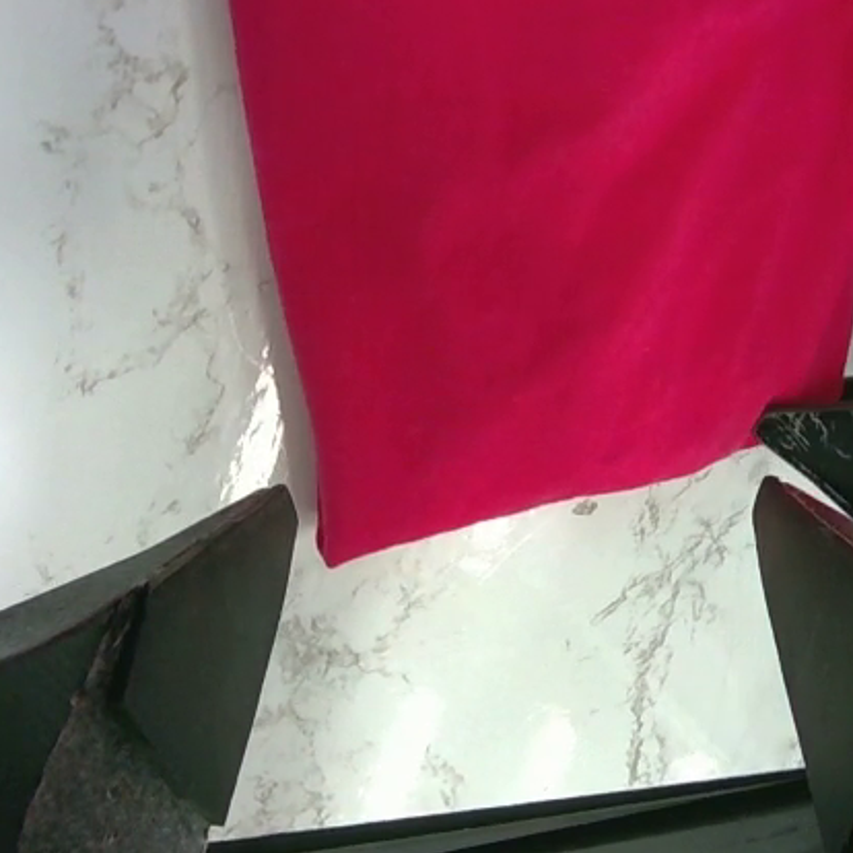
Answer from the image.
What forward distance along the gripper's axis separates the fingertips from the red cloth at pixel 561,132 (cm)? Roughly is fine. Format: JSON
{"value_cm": 11}
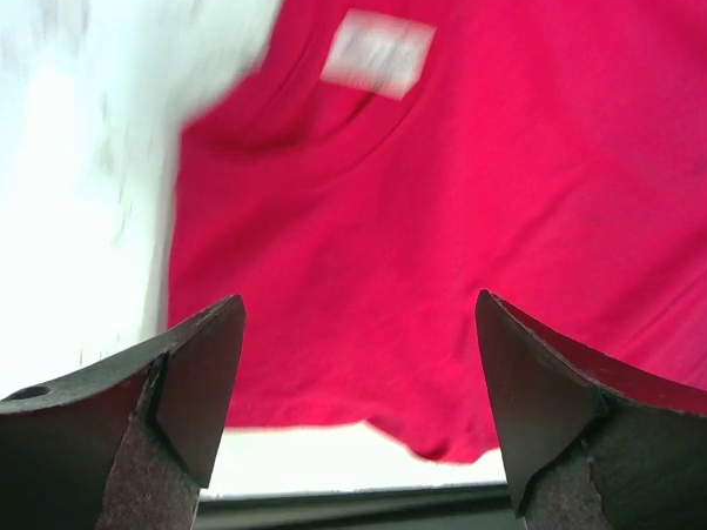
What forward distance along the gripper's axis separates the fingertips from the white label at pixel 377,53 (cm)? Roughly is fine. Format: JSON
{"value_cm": 14}
